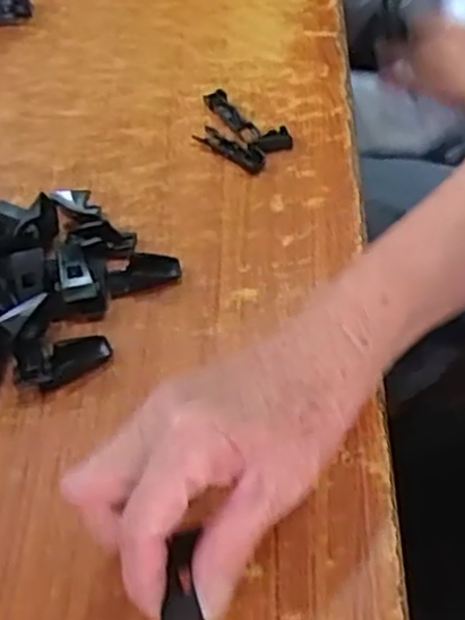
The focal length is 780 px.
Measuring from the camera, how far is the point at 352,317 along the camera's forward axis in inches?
12.72

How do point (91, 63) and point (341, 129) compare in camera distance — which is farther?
point (91, 63)

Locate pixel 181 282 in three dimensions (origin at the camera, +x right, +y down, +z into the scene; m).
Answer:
(-0.029, -0.017, 0.462)

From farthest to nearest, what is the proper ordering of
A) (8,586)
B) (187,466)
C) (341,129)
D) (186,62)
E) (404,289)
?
(186,62) → (341,129) → (8,586) → (404,289) → (187,466)

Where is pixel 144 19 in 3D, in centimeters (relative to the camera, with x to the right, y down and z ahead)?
(-7.0, -23.3, 63.0)

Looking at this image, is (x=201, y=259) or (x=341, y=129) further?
(x=341, y=129)

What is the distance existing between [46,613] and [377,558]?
148 mm

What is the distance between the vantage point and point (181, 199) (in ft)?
1.66

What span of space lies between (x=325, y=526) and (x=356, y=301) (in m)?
0.11

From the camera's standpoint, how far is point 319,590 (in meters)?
0.35

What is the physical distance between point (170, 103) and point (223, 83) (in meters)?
0.04

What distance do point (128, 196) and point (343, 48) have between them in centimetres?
21.7

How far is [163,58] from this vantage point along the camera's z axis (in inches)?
23.23

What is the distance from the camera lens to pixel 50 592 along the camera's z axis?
0.36 meters

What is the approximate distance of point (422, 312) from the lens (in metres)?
0.33

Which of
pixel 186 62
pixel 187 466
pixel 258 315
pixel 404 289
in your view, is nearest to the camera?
pixel 187 466

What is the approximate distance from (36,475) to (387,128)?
1.499ft

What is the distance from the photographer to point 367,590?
0.35 metres

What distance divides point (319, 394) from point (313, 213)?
207 millimetres

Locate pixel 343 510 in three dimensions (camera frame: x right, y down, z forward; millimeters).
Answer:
(53, 95, 370)

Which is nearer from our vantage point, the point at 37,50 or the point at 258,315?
the point at 258,315

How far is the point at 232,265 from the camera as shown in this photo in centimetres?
47.1

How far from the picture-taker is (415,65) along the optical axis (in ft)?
2.23
